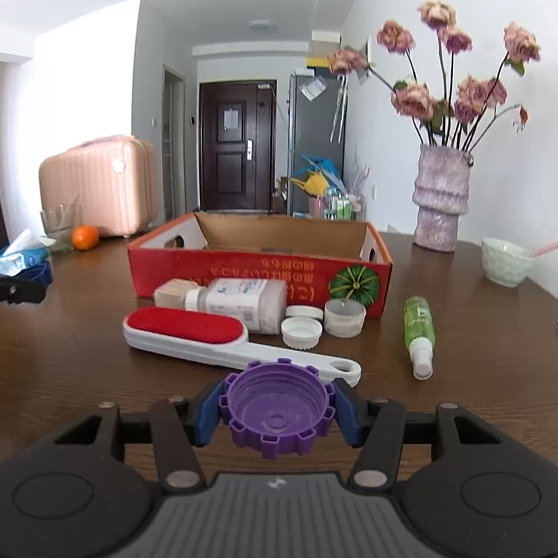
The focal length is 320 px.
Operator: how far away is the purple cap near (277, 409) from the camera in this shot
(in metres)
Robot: Maybe 0.132 m.
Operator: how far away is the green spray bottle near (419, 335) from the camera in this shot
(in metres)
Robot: Maybe 0.290 m.
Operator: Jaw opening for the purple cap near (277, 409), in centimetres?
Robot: Best guess: 4.3 cm.
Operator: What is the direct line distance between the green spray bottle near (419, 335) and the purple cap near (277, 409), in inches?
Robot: It comes to 8.3 in.
